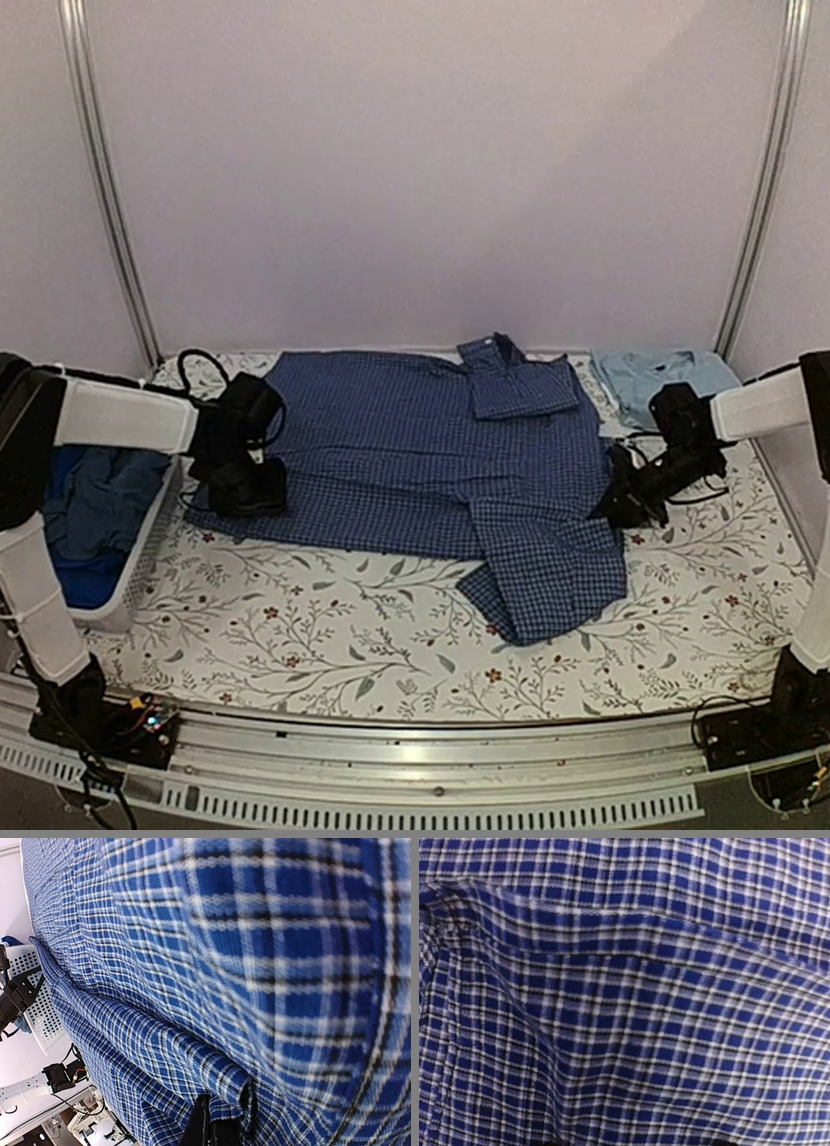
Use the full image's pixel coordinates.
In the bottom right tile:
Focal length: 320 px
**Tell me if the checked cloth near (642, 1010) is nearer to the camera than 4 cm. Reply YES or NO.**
NO

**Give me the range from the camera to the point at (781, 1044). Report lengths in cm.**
9.0 cm

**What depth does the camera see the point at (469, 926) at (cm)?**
8.3 cm

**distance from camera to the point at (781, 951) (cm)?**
8.9 cm

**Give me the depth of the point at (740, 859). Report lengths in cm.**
8.8 cm

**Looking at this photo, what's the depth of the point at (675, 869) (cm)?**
8.6 cm

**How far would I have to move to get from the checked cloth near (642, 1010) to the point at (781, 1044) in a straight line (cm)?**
4.5 cm

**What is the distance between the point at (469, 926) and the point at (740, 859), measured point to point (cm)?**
8.3 cm

